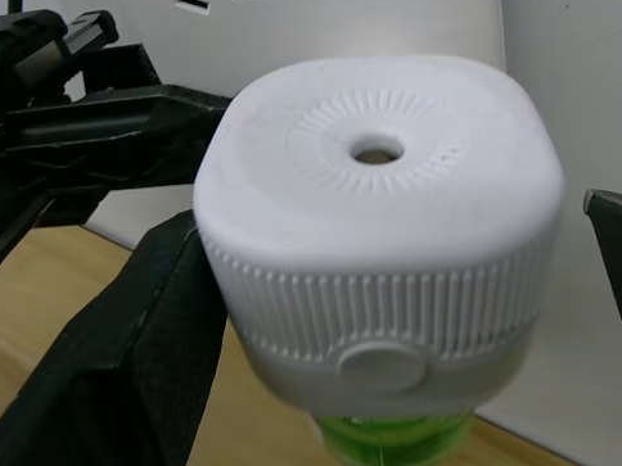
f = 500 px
Stretching a string straight from the camera to each, which of the white cap near (382, 281) or the green bottle near (363, 442) needs more string?
the green bottle

Moving straight at a fixed speed, which of the green bottle near (363, 442) or the white cap near (382, 281) would take the camera fewer seconds to touch?
the white cap

